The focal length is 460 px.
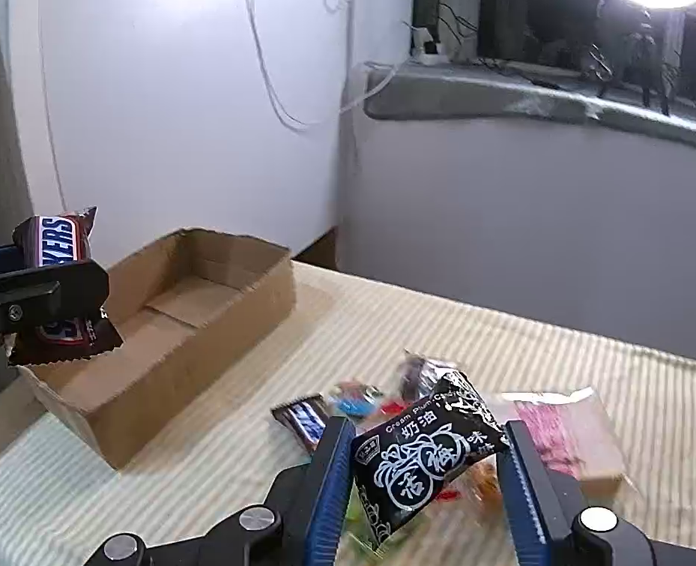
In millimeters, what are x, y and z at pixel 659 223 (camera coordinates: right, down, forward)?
(538, -114, 672)

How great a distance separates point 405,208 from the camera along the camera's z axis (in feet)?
2.994

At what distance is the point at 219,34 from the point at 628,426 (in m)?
0.642

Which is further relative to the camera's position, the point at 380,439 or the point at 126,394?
the point at 126,394

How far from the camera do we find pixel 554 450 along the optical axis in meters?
0.254

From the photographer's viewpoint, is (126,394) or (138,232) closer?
(126,394)

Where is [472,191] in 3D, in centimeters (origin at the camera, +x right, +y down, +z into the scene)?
(22.7, -17.3, 82.7)

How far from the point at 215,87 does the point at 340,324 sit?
0.375 metres

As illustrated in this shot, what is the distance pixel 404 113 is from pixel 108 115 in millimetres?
548

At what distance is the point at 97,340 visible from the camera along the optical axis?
4.93 inches

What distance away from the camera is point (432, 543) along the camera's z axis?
0.780 feet

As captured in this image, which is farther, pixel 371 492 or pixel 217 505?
pixel 217 505

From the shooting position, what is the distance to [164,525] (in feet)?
0.822

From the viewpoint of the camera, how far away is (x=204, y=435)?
12.60 inches

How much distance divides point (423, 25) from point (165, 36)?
84.7cm

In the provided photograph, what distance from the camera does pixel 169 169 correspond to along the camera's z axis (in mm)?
544

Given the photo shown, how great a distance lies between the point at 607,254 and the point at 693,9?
982 millimetres

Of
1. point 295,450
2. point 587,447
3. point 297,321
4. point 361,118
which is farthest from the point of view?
point 361,118

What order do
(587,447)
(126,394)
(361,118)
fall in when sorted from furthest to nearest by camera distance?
(361,118)
(126,394)
(587,447)

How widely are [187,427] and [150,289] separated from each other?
20.5 centimetres

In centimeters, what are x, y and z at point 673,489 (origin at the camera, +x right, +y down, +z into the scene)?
(22.5, 14.5, 24.1)

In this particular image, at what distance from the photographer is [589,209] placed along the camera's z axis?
2.400ft

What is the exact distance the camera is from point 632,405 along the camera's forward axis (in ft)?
1.040
